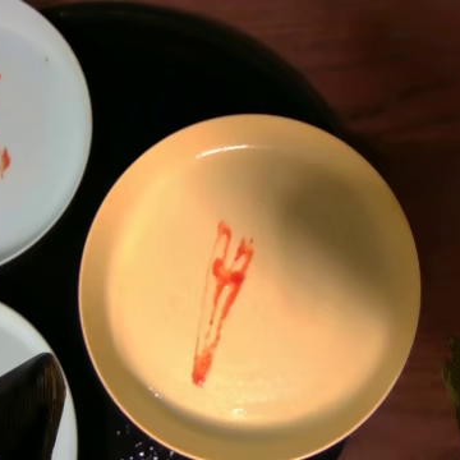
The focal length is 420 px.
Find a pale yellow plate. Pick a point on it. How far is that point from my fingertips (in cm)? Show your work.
Where the fingertips would meet: pixel (242, 380), depth ≈ 9.5 cm
Pale yellow plate: pixel (251, 275), depth ≈ 23.8 cm
Forward = object depth - fingertip depth = 23.8 - 9.5 = 14.3 cm
Right of the fingertips ≈ 0.5 cm
Down from the fingertips ≈ -0.8 cm
Straight-line distance = sqrt(forward^2 + right^2 + down^2) = sqrt(14.3^2 + 0.5^2 + (-0.8)^2) = 14.3 cm
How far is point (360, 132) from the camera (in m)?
0.264
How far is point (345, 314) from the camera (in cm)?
22.7
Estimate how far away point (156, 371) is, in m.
0.236
